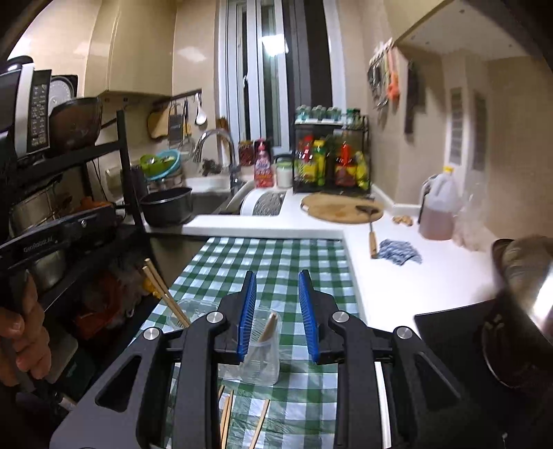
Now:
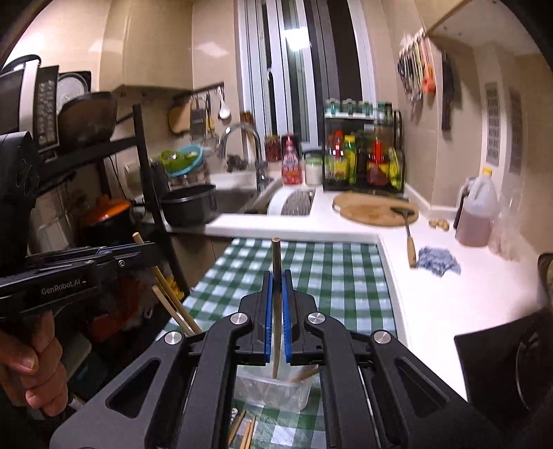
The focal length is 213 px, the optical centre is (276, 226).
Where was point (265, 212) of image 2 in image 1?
[238, 213]
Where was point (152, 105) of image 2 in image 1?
[132, 110]
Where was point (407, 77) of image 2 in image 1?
[375, 84]
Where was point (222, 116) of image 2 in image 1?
[199, 122]
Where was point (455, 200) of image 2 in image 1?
[418, 197]
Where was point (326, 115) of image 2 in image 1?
[296, 121]
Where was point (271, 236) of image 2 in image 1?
[243, 235]
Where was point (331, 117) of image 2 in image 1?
[301, 123]
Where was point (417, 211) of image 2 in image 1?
[382, 209]
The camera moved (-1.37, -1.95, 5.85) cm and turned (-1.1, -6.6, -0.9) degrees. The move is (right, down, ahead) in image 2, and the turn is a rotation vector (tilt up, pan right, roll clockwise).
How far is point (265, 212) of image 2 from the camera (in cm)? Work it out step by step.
In image 1: (238, 213)
Lens distortion: small
Without the rotation = (238, 213) rotated by (1.1, 6.6, 0.9) degrees = (263, 209)
Parallax in y = 209 − 212 = -3 px, too small to triangulate
Estimated depth ≈ 93.9 cm
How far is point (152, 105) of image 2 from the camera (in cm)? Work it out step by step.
In image 1: (132, 110)
Lens distortion: too large to triangulate
Estimated depth ≈ 99.7 cm
